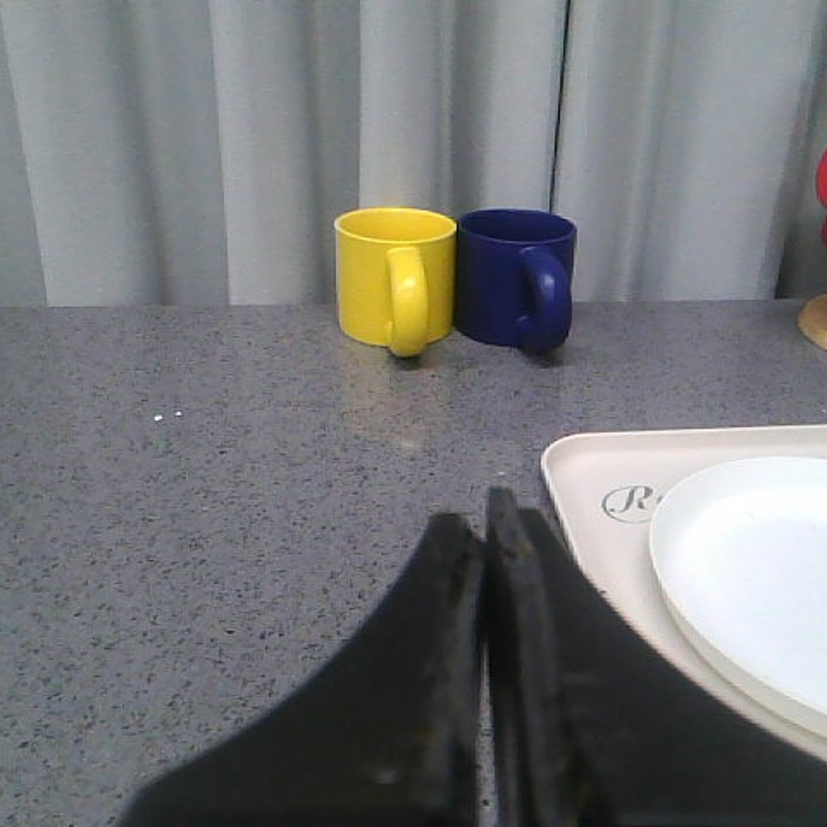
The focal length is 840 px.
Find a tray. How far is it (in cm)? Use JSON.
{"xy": [609, 481], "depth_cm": 46.7}
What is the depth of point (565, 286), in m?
0.578
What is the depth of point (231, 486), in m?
0.449
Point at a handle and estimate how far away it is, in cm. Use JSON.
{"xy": [543, 328], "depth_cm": 58.6}
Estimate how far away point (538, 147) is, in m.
0.651
